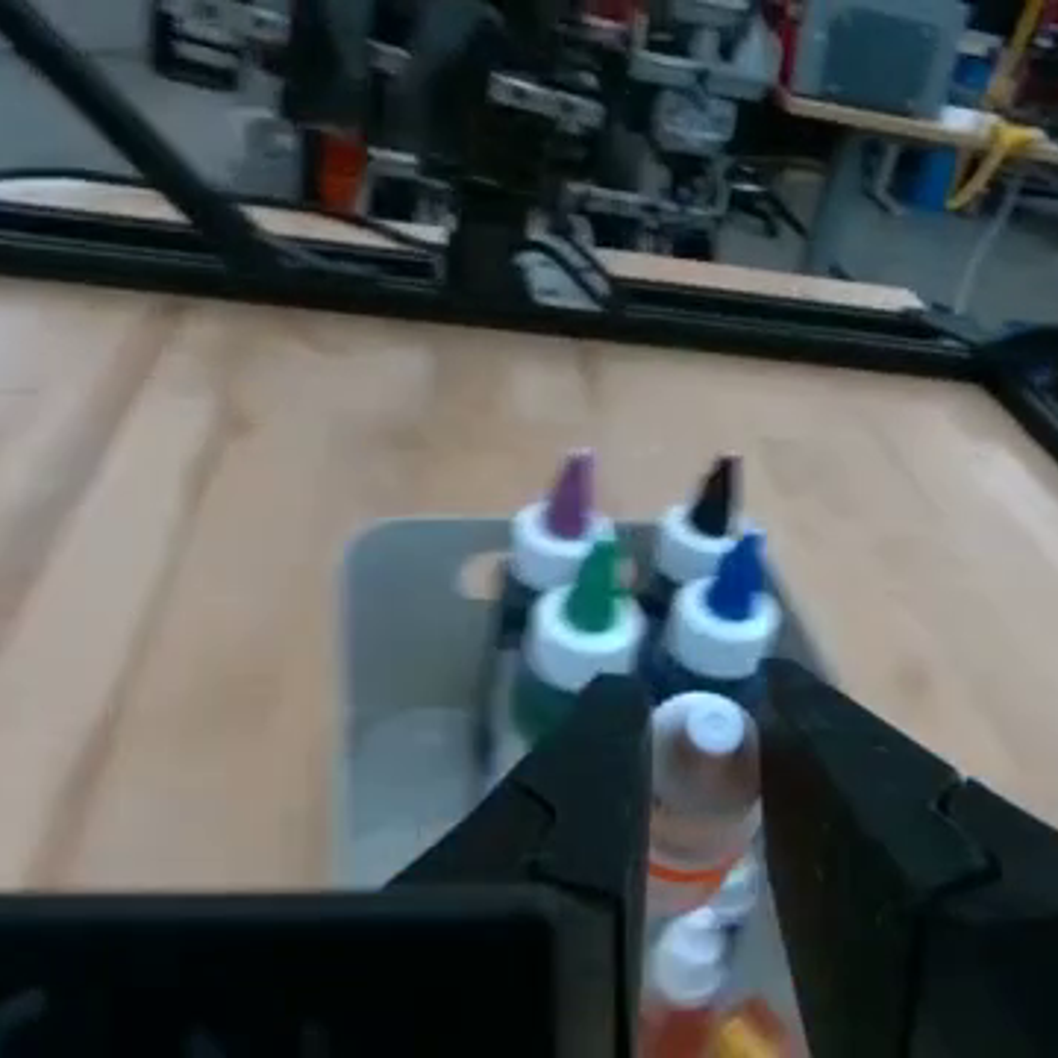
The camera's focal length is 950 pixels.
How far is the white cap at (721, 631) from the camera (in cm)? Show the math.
True size ≈ 2.7 cm
Opposite edges: (672, 619), (771, 644)
Size in pixels = √((771 − 672)² + (644 − 619)²) = 102 px
Distance = focal length × true size / size in pixels = 950 × 2.7 / 102 = 25.1 cm
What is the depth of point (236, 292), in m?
0.580
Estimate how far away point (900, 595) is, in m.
0.455
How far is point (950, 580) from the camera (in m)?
0.475
